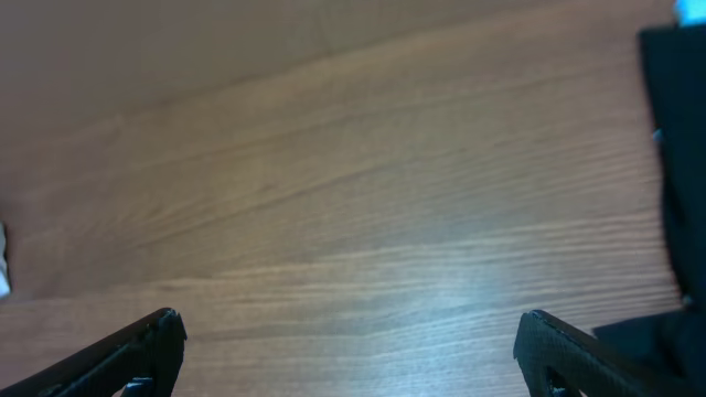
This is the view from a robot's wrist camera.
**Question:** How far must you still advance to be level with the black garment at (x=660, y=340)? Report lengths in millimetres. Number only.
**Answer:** 144

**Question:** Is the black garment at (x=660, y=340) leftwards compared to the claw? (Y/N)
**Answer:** N

